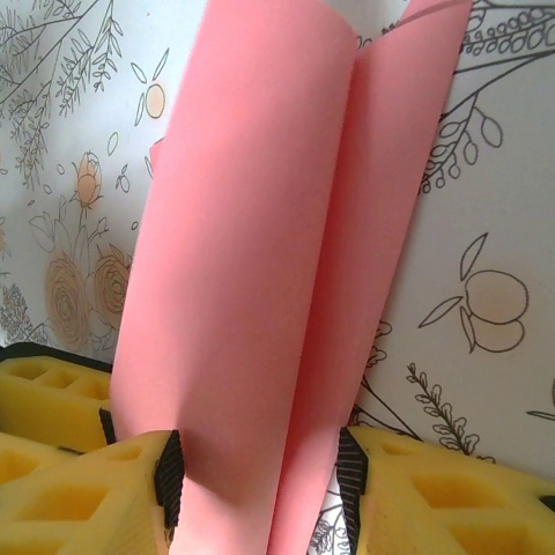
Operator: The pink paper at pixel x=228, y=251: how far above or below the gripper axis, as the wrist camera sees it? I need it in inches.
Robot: up 1.6
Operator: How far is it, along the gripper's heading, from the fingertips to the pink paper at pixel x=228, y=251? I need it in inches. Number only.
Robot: 0.3
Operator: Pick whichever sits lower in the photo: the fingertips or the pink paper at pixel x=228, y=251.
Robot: the fingertips
